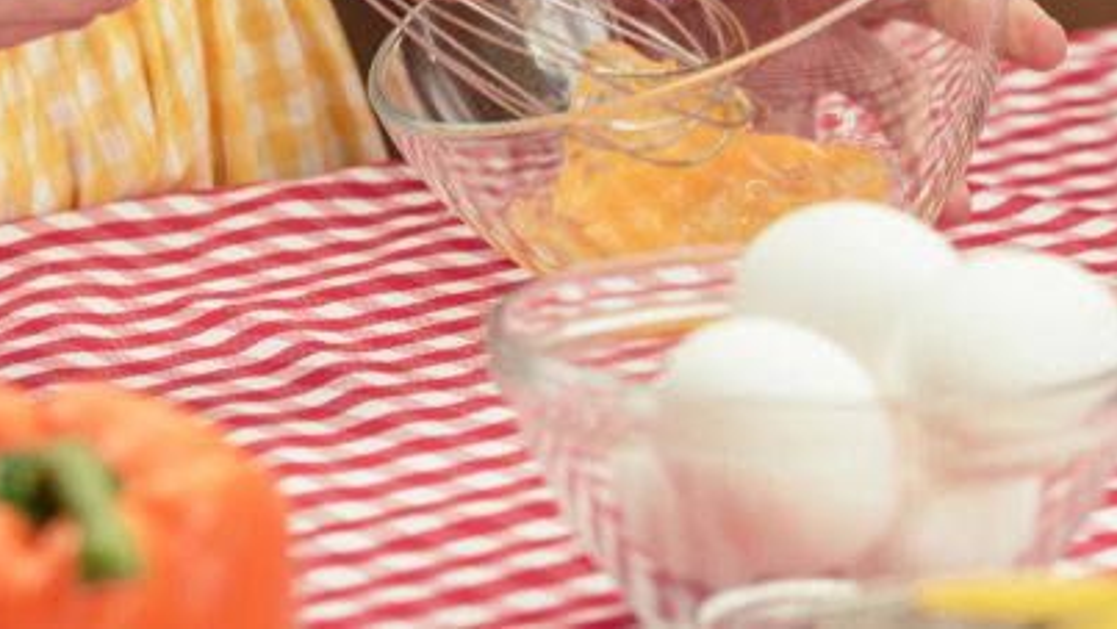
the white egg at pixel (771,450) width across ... 0.05 m.
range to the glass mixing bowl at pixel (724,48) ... 1.40 m.
